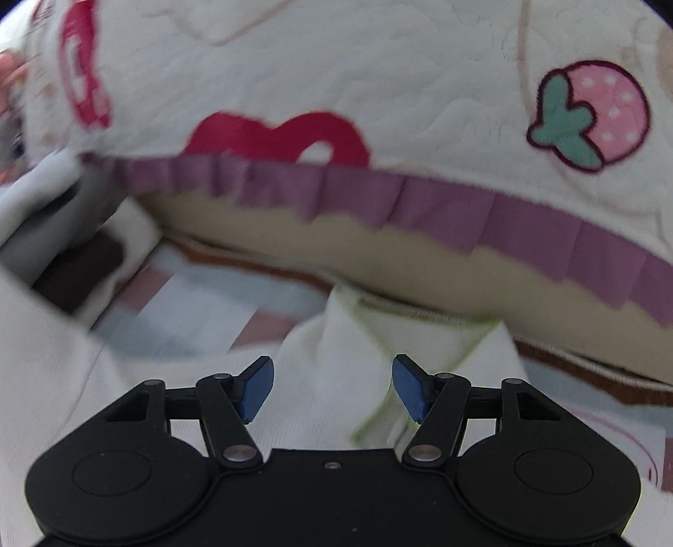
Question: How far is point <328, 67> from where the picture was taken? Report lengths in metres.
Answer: 0.18 metres

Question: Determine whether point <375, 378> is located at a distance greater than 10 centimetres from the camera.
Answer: yes

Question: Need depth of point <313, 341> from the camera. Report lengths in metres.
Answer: 0.25 metres

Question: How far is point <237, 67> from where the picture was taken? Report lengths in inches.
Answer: 8 inches

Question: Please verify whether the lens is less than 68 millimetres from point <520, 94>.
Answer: no

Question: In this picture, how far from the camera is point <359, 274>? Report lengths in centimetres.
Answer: 31 centimetres

